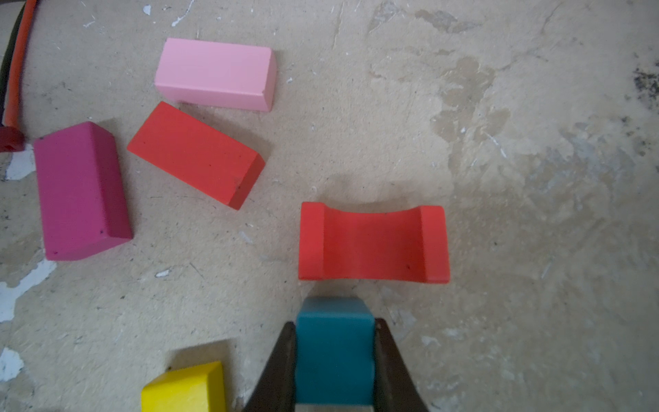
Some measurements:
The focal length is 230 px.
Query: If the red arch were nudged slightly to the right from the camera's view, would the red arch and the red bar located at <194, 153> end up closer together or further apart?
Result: further apart
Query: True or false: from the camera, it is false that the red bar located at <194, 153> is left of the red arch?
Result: false
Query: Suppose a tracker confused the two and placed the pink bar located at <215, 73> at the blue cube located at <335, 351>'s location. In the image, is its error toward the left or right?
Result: right
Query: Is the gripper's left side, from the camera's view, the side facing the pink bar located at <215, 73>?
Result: yes
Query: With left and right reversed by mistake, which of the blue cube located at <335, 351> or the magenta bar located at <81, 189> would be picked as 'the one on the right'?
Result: the magenta bar
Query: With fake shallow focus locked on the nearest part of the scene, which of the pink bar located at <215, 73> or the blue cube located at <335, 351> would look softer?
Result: the pink bar
